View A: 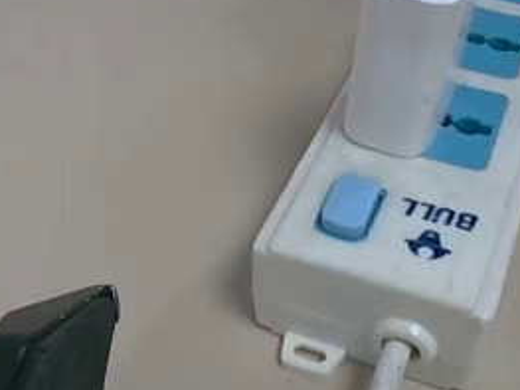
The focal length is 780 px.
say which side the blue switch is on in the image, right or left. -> Right
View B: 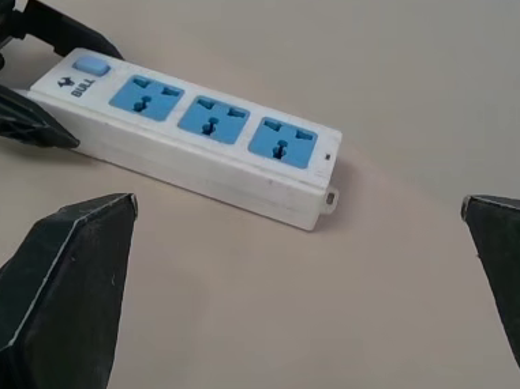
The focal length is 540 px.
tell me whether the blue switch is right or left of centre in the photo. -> Left
